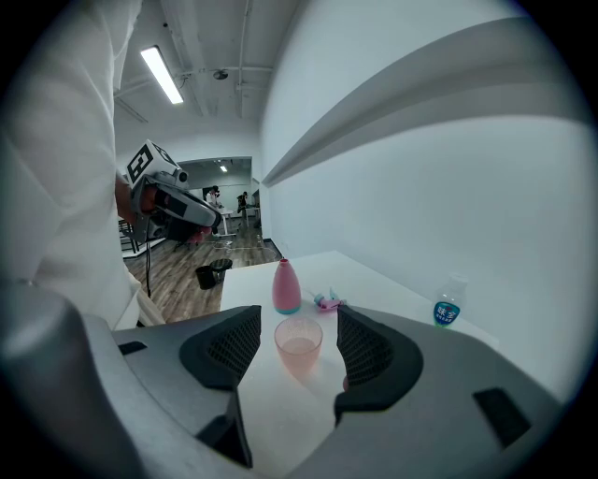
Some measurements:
<question>Can you estimate how far point (220,123) is from point (193,170)?
[A] 44.8 inches
[B] 420.3 inches
[C] 94.4 inches
[D] 199.2 inches</question>
<answer>[C]</answer>
<question>Depth comparison between point (411,191) and point (193,170): which is farther?
[A] point (193,170)
[B] point (411,191)</question>
<answer>[A]</answer>
<question>What distance separates point (320,152) from the camera?
[A] 19.0 inches
[B] 37.4 inches</question>
<answer>[B]</answer>
<question>How much distance separates the camera from point (346,235)?
[A] 31.7 inches
[B] 118.0 inches
[C] 227.8 inches
[D] 61.2 inches</question>
<answer>[A]</answer>
<question>What's the range from the camera to point (254,232)?
[A] 183.4 inches
[B] 399.3 inches</question>
<answer>[A]</answer>
<question>Find the distance between point (220,123) and the camera.
[A] 104.2 inches
[B] 165.5 inches</question>
<answer>[A]</answer>
<question>please estimate depth for point (367,232)
[A] 25.3 inches
[B] 53.8 inches
[C] 11.8 inches
[D] 114.8 inches</question>
<answer>[A]</answer>
